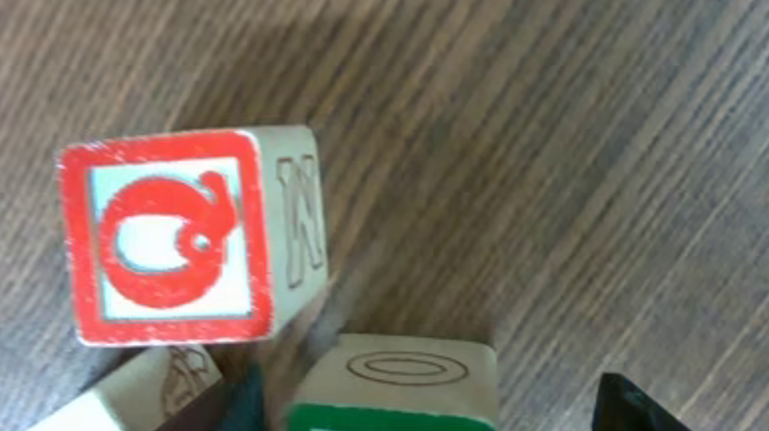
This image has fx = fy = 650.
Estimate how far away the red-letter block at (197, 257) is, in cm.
9.1
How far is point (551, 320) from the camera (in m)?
0.116
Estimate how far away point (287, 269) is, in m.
0.095
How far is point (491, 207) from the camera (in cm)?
11.5
